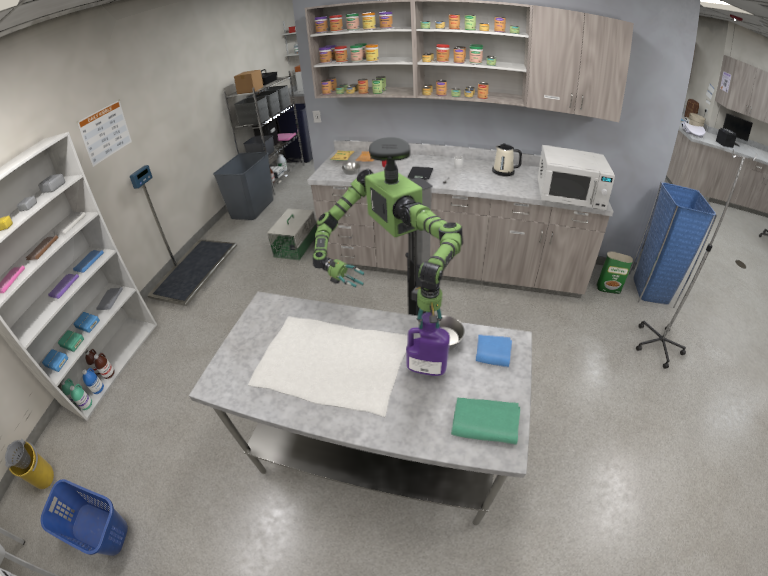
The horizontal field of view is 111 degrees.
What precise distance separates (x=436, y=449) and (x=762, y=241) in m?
5.734

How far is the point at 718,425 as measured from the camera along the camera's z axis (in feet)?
6.673

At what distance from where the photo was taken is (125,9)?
2354mm

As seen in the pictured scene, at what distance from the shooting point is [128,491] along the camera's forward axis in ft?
6.497

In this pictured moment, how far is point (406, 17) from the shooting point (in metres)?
2.503

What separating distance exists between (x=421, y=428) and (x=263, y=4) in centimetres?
553.8

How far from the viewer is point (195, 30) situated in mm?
3290

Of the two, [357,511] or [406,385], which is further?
[357,511]

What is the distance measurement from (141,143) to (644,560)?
496.2 cm

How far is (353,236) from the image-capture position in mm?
3272

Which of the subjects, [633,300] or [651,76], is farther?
[633,300]

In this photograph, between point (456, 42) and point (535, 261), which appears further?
point (535, 261)

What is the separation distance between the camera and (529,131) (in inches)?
112.89

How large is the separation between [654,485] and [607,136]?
2.585m

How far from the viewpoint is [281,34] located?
4.893 metres

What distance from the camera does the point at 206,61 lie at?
361.2 cm

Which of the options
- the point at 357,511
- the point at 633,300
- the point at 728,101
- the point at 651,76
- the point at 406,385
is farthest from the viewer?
the point at 728,101

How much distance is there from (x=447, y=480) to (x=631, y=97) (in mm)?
2976

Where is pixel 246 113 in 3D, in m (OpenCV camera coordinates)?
(-1.630, -2.068, 4.192)

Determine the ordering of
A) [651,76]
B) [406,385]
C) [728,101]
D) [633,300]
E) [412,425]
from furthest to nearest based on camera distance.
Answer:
[728,101], [633,300], [651,76], [406,385], [412,425]

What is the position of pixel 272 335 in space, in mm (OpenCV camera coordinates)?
(-521, 222, 1792)

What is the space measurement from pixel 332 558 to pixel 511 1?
3.728 m

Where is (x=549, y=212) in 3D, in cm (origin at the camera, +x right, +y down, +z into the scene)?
(119.3, -54.4, 265.2)
